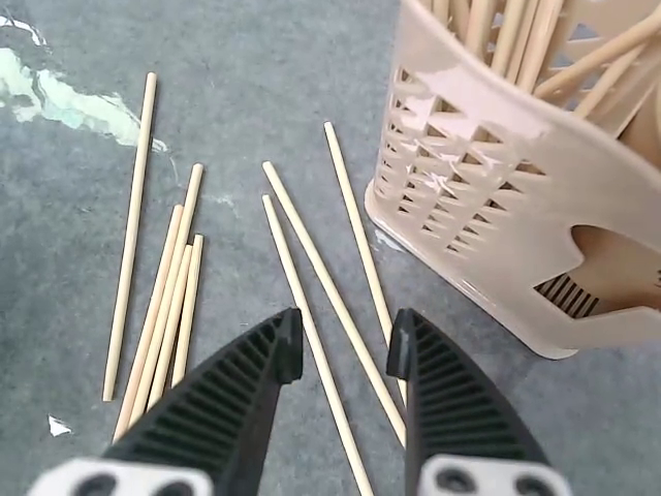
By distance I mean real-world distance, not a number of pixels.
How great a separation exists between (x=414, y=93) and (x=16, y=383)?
24.4cm

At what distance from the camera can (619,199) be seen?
4.75 inches

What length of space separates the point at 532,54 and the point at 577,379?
6.81 inches

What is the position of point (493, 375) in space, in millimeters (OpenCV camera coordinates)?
(80, 67, 247)

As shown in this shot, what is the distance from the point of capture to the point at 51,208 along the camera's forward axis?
10.50 inches

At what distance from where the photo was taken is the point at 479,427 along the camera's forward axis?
0.288ft

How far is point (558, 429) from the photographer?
240mm

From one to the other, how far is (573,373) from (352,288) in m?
0.125

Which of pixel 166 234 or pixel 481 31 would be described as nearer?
pixel 481 31

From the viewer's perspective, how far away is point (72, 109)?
0.284 metres

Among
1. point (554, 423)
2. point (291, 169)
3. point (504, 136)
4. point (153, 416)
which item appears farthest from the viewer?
point (291, 169)

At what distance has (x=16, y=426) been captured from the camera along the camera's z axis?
23.6 cm

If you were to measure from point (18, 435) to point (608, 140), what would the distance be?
284mm

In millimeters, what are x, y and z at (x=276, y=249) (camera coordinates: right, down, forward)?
(-37, 1, 263)

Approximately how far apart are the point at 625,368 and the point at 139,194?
0.928 feet

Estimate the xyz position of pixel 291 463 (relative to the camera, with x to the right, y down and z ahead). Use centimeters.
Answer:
(-2.5, 10.7, 23.4)

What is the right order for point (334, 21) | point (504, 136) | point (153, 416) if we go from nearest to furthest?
point (153, 416) < point (504, 136) < point (334, 21)

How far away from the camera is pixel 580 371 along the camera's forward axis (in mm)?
248

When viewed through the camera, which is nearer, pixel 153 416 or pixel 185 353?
pixel 153 416

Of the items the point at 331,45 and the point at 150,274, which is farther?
the point at 331,45

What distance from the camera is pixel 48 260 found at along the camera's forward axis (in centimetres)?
25.8

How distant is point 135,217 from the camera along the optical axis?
263 millimetres

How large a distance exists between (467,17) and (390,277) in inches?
5.75
